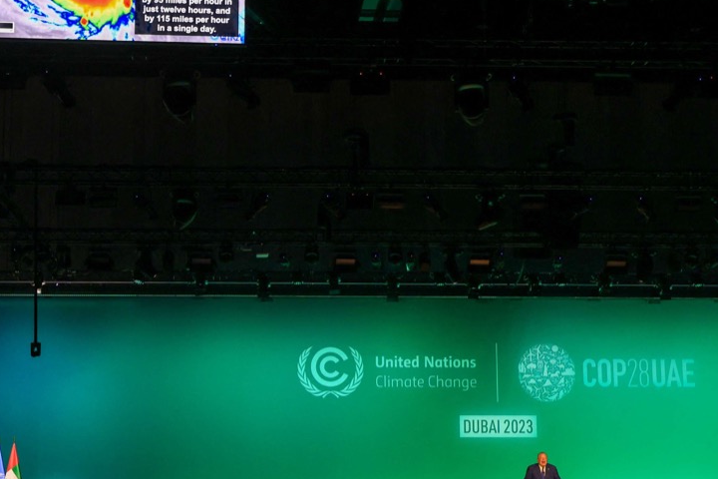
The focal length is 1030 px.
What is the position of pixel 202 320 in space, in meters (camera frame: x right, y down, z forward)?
(-3.01, 1.57, 19.74)

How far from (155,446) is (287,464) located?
254 centimetres

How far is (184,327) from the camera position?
19.7m

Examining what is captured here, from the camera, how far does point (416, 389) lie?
19911mm

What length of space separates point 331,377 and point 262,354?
1400mm

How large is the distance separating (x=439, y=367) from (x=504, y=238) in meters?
4.15

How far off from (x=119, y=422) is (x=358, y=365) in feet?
15.5

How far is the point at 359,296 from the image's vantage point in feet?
66.5

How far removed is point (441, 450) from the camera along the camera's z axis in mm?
19700

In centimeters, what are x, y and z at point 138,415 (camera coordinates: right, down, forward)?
(-418, 334, 1912)

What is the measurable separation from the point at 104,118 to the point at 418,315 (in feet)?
23.1

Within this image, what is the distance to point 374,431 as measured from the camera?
1964 cm

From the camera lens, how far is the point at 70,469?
1864 cm

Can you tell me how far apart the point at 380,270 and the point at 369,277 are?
0.27 metres

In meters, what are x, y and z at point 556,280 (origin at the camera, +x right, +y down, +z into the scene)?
(3.63, 0.78, 19.58)

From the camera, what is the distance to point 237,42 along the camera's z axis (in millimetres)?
7739

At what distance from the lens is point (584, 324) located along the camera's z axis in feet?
67.6

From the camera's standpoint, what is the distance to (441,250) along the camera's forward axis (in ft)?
63.3
